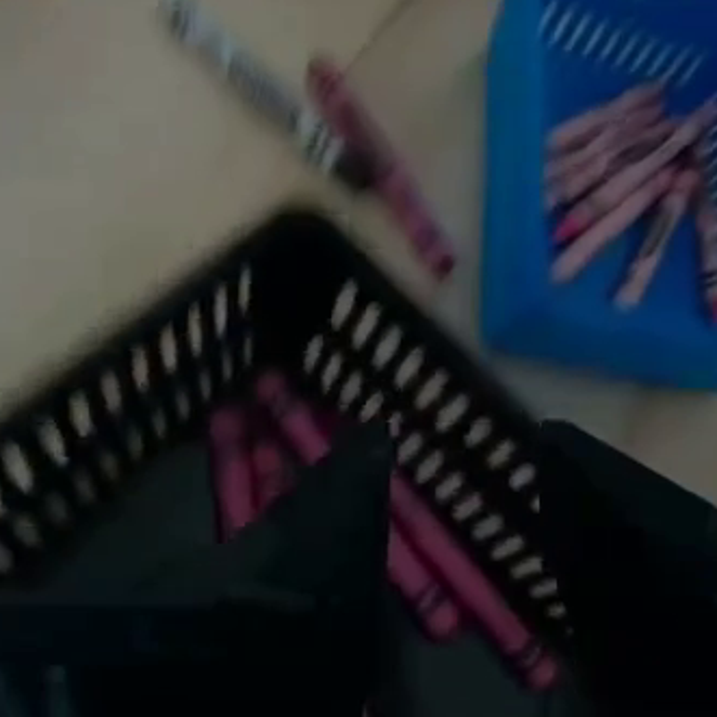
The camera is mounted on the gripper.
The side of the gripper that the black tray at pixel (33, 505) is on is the left.
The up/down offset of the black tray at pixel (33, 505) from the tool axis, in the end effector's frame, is 2.5cm down.
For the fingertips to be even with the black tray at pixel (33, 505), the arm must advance 2.3cm.
